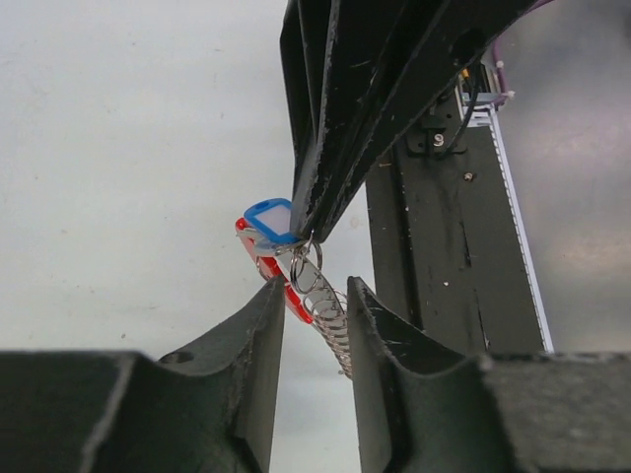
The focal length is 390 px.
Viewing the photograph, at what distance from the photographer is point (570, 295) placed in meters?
0.399

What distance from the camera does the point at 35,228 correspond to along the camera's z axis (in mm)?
401

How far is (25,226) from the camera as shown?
1.317 ft

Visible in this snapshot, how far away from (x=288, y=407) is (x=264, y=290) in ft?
0.864

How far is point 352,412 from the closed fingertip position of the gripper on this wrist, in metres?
0.249

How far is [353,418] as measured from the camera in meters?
0.350

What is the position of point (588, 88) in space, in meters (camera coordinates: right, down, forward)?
(0.350, -0.197, 0.495)

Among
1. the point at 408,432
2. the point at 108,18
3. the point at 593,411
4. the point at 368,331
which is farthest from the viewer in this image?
the point at 108,18

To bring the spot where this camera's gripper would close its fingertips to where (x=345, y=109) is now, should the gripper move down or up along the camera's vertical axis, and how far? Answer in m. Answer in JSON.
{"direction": "up", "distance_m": 0.053}

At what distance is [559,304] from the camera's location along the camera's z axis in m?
0.394

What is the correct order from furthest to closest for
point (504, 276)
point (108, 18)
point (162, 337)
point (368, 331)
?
point (108, 18), point (504, 276), point (162, 337), point (368, 331)

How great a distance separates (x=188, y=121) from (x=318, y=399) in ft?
1.122

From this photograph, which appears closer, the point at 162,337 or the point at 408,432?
the point at 408,432

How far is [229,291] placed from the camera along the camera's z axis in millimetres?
386

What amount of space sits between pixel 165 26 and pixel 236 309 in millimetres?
395

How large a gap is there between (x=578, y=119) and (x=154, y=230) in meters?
0.523

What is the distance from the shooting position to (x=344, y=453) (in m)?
0.340

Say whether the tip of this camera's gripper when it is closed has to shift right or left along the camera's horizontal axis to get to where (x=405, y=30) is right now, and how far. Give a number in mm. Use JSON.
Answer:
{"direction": "right", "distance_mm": 23}

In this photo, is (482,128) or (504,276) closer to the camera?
(504,276)

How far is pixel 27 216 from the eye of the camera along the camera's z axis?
1.330 ft

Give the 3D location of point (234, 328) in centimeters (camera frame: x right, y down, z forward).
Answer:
(-2.1, 2.2, 9.5)

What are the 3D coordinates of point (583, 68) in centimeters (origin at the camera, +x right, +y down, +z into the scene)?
(35.1, -22.7, 50.7)

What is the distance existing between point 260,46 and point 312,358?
395mm

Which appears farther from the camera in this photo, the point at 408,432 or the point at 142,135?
the point at 142,135

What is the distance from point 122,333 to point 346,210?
10.14 inches

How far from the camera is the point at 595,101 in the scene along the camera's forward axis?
1.600 ft

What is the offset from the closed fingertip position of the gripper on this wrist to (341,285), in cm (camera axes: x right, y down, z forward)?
(2.5, 2.9, 24.5)
